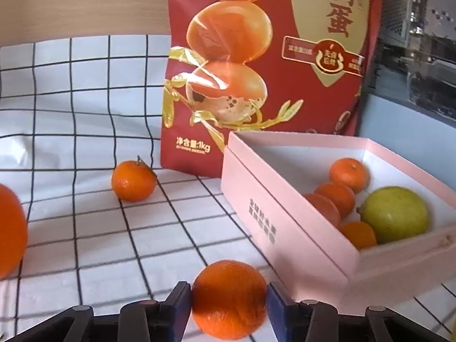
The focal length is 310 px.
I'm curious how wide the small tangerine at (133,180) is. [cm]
4.4 centimetres

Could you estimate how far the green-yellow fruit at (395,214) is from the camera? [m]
0.244 metres

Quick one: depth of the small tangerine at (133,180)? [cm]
28.7 centimetres

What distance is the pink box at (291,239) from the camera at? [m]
0.206 metres

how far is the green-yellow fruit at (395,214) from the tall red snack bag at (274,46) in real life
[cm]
20.8 centimetres

